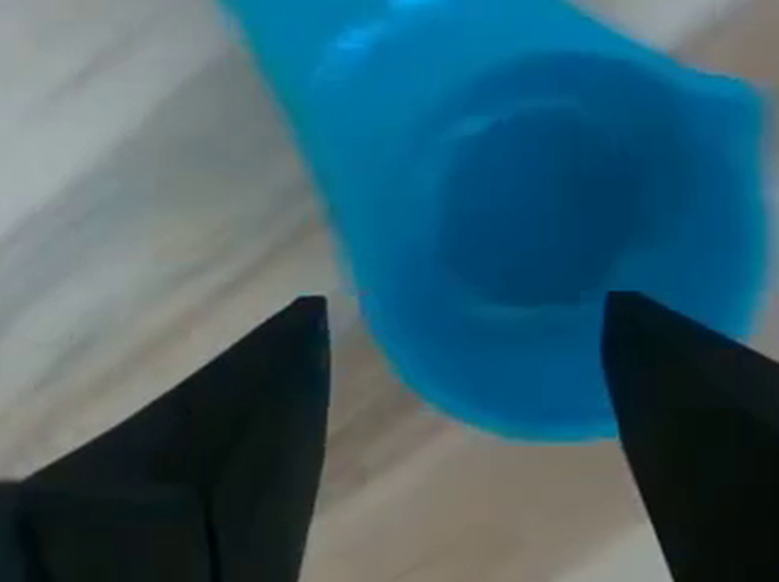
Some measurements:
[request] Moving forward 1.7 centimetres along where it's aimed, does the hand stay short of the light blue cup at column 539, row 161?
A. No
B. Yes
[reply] B
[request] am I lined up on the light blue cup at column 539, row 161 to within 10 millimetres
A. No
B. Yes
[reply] A
